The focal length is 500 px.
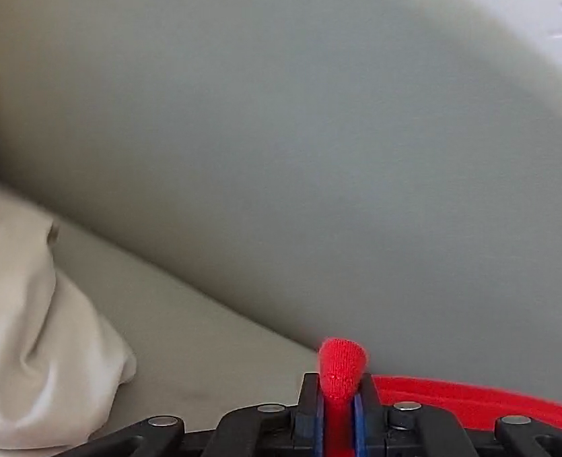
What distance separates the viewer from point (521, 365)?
1.312 ft

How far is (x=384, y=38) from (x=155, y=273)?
24.0 centimetres

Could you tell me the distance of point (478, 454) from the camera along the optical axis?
0.247 feet

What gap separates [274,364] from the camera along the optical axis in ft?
1.110

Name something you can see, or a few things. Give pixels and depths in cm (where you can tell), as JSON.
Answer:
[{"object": "grey back cushion", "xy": [339, 116], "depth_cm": 36.9}, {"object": "red garment", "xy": [554, 416]}]

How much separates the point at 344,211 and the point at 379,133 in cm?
6.6

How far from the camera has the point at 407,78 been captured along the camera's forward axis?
1.175 ft

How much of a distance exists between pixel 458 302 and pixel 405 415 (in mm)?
315

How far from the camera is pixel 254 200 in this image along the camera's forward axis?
0.389 m

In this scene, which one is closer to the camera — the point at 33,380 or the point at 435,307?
the point at 33,380

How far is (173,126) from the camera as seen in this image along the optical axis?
382mm

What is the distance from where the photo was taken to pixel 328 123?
371mm

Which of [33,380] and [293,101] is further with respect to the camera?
[293,101]

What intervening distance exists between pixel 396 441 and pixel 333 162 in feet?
0.979

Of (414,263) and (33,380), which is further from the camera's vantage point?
(414,263)

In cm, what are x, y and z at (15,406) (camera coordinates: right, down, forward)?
(-13.6, 8.5, 21.4)

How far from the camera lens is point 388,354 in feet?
1.334

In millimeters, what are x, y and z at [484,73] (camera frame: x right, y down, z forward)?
(154, -123, 352)
